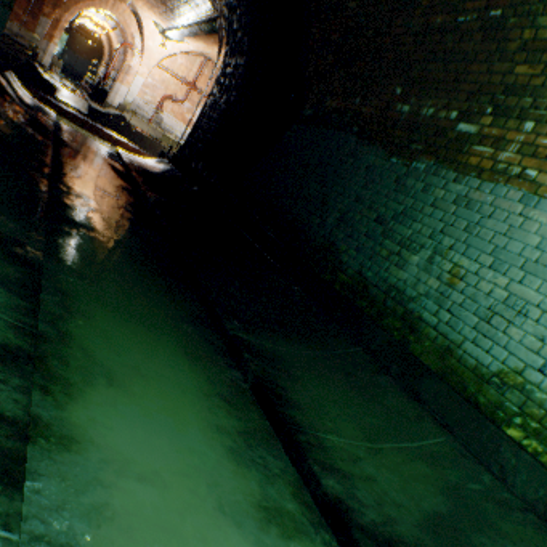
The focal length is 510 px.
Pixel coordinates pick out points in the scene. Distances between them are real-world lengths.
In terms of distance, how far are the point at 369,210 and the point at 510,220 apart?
5.73ft

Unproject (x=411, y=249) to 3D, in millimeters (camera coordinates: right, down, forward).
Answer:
(1281, -214, 5262)

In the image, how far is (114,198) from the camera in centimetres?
734

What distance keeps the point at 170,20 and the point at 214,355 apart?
20202 mm

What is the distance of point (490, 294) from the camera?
437 cm

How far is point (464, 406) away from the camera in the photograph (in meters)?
3.99

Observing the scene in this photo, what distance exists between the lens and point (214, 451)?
2664 mm

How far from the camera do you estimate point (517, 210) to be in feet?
14.8

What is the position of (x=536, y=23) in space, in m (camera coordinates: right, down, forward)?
(2.18, -2.11, 4.93)

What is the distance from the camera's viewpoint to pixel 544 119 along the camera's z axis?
4.65 meters

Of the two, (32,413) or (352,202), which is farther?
(352,202)

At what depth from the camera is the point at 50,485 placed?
1750 mm

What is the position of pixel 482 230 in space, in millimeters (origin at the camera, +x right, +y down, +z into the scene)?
(1709, -347, 4709)

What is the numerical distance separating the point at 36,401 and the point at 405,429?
2701 millimetres

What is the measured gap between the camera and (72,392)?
7.74 feet

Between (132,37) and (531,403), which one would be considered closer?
(531,403)

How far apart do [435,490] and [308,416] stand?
0.87 m

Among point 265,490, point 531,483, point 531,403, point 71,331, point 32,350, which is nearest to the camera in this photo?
point 32,350

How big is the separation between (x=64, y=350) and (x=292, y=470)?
58.7 inches

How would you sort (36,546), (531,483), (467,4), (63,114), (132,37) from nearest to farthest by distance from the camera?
(36,546)
(531,483)
(467,4)
(63,114)
(132,37)

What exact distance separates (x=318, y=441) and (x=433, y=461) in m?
0.87

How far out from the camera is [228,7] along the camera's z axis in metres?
12.3

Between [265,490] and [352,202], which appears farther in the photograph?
[352,202]
